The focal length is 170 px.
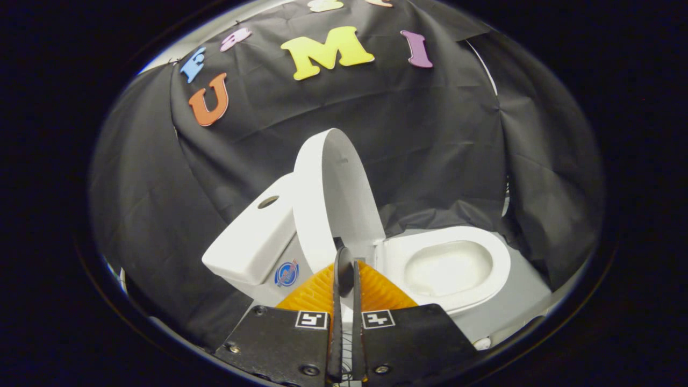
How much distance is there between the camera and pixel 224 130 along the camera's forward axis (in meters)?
0.685

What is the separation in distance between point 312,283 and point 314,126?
2.661 feet

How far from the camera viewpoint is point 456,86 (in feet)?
2.047

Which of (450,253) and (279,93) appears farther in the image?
(279,93)

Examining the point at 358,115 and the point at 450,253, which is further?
the point at 358,115

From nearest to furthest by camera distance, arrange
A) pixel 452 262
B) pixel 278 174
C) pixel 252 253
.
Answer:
1. pixel 252 253
2. pixel 452 262
3. pixel 278 174

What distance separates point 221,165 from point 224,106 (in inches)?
15.56

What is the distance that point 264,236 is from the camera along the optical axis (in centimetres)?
20.9

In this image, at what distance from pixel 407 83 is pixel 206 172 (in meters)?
1.276

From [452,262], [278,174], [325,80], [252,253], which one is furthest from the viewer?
[278,174]

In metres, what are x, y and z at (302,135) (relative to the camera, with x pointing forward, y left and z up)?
(0.779, 0.226, 0.339)

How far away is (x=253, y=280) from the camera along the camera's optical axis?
161mm

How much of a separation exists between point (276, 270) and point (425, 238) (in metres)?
0.418

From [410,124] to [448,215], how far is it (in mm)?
727

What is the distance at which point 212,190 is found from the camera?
0.832m

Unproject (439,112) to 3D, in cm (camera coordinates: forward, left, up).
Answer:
(75.8, -50.2, 52.9)

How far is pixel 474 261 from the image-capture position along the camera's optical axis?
0.384 m

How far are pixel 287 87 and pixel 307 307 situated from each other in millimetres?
905

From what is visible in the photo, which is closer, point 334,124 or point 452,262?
point 452,262

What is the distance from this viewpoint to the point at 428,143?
0.856 m

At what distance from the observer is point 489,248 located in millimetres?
348

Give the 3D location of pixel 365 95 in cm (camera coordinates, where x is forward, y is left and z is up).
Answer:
(70.0, -7.8, 55.4)

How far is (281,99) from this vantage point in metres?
0.662
